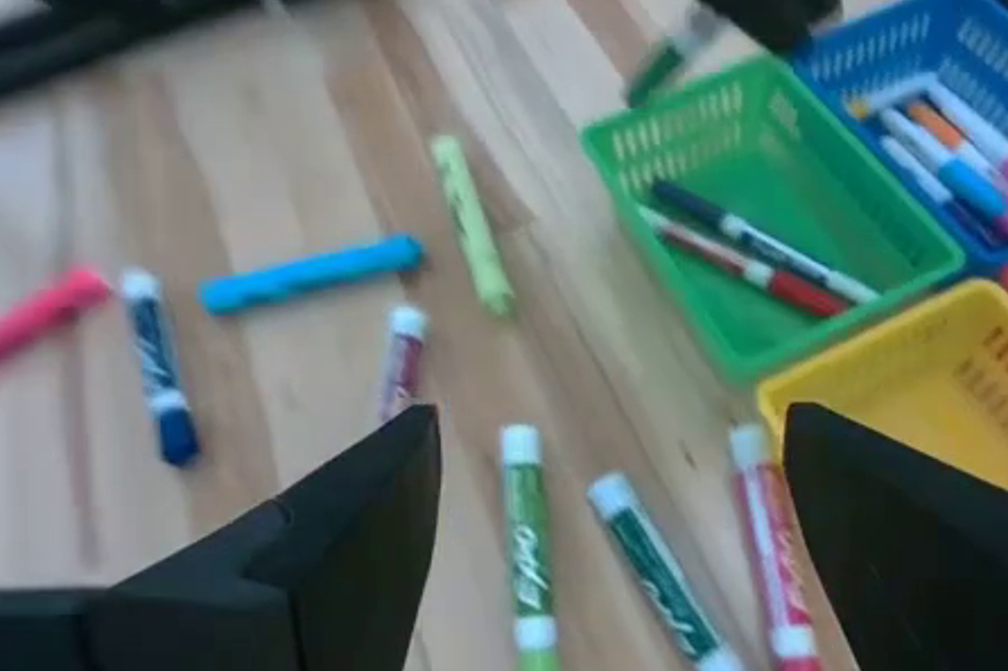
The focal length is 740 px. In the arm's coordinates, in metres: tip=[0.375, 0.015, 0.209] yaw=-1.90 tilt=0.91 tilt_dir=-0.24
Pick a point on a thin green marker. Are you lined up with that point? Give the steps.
Thin green marker: pixel (704, 647)
Going straight down, the gripper lands at: (629, 632)
Gap right in the picture: about 0.028 m
Gap up in the picture: about -0.007 m
Picture right, in the arm's axes = (cos(yaw), sin(yaw)) = (cos(-1.90), sin(-1.90)) = (-0.323, -0.946)
Picture up, in the arm's axes = (-sin(yaw), cos(yaw)) = (0.946, -0.323)
Move = gap right * picture right + gap up * picture up = 0.028 * (-0.323, -0.946) + (-0.007) * (0.946, -0.323) = (-0.016, -0.024) m
New position = tip + move = (0.375, 0.015) + (-0.016, -0.024) = (0.359, -0.009) m
Length of the move = sqrt((-0.016)^2 + (-0.024)^2) = 0.029 m
Lined up (within 0.02 m)? 0.029 >= 0.02, so no
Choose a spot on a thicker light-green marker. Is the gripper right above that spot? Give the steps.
Thicker light-green marker: pixel (478, 242)
Going straight down, the gripper lands at: (629, 632)
Gap right in the picture: about -0.069 m
Gap up in the picture: about 0.189 m
Picture right, in the arm's axes = (cos(yaw), sin(yaw)) = (cos(-1.90), sin(-1.90)) = (-0.323, -0.946)
Picture up, in the arm's axes = (-sin(yaw), cos(yaw)) = (0.946, -0.323)
Move = gap right * picture right + gap up * picture up = -0.069 * (-0.323, -0.946) + 0.189 * (0.946, -0.323) = (0.201, 0.004) m
New position = tip + move = (0.375, 0.015) + (0.201, 0.004) = (0.576, 0.019) m
Length of the move = sqrt(0.201^2 + 0.004^2) = 0.201 m
Lined up (within 0.02 m)? 0.201 >= 0.02, so no
